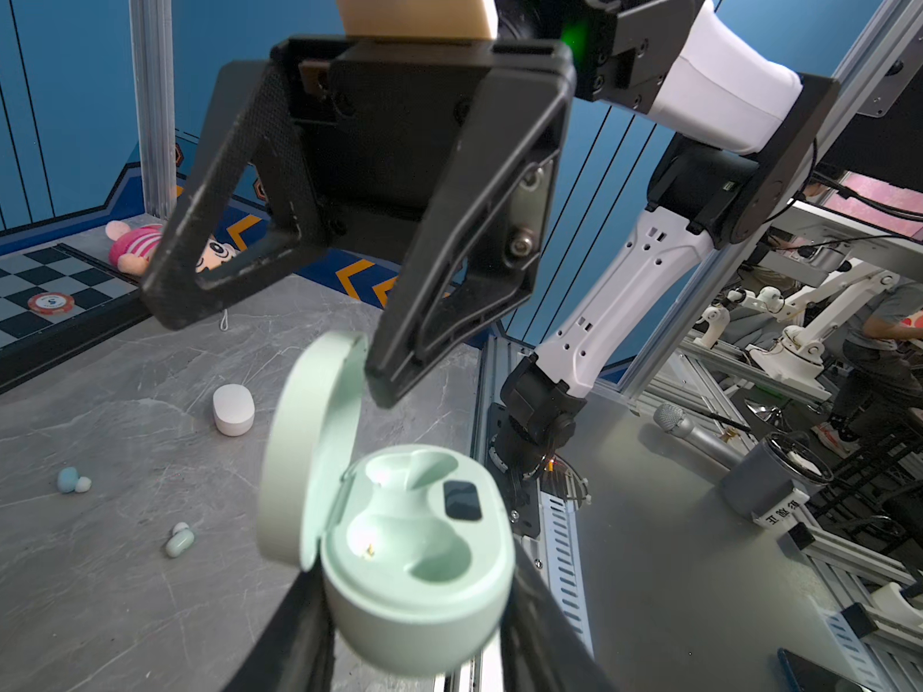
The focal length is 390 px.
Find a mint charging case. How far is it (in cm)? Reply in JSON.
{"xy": [402, 517], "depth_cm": 7.9}
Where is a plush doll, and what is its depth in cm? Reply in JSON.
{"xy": [137, 241], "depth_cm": 55.6}
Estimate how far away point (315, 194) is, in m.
0.154
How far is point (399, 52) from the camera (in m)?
0.114
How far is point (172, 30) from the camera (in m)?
0.666
